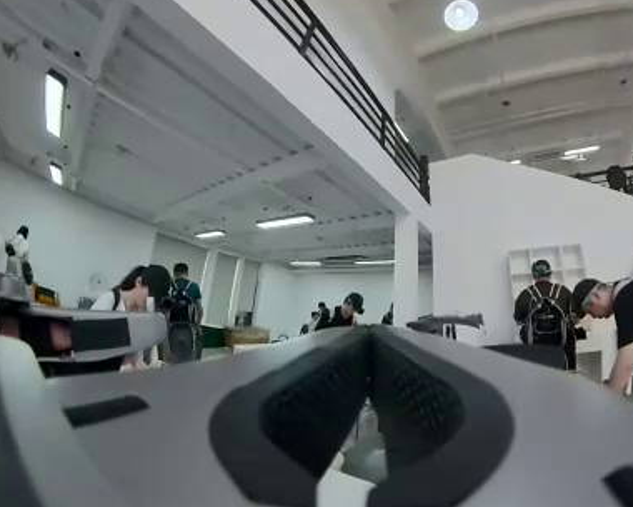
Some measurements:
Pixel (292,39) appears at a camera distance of 68.0 in.
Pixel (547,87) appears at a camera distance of 144.9 in.
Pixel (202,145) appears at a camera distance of 103.3 in.
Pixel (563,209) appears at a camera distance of 95.5 in.
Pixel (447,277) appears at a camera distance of 136.0 in.
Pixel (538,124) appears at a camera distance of 190.5 in.
